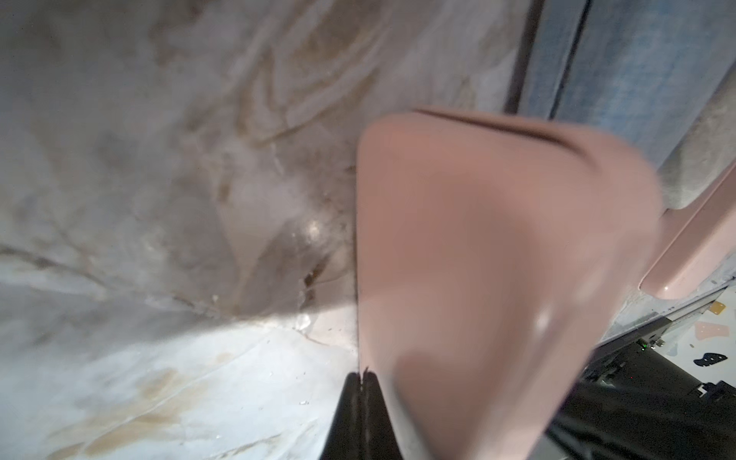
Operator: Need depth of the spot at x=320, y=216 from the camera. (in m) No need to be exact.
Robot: That's 0.09 m.
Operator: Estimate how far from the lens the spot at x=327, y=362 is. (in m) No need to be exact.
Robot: 0.13 m.
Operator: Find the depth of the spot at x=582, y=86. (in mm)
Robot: Its depth is about 76 mm.
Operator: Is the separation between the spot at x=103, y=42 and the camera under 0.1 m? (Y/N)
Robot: Y.
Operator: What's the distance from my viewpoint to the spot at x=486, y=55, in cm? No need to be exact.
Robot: Depth: 8 cm.
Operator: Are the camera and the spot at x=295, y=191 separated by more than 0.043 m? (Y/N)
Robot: Y.
